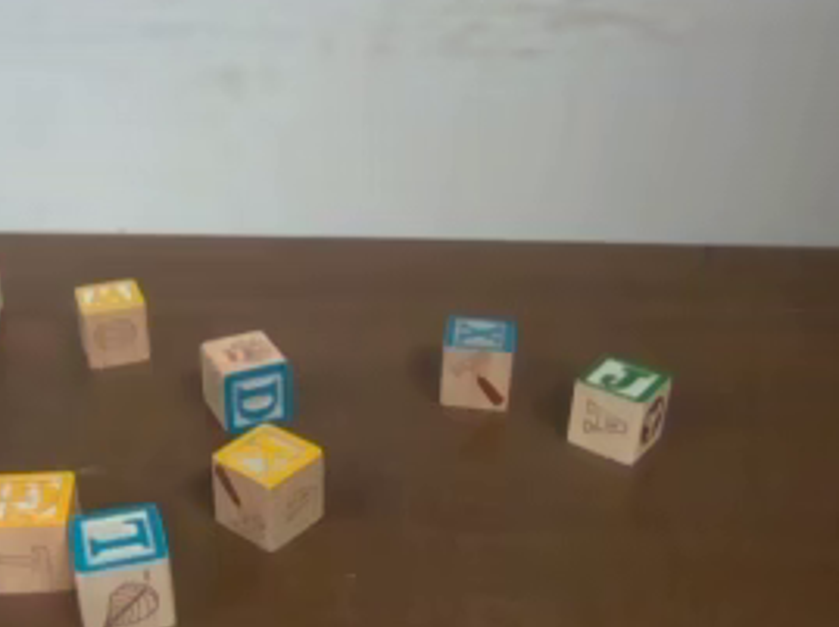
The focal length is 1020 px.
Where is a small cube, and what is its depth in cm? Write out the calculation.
Location: (266, 472)
Opposite edges: (268, 425), (268, 550)
Size in the image = 550 - 425 = 125 px
Real size ~ 4.7 cm
Distance = focal length * real size / size in the image = 1020 * 4.7 / 125 = 38.4 cm
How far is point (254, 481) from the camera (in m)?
0.362
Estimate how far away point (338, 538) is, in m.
0.379
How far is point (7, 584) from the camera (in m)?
0.353
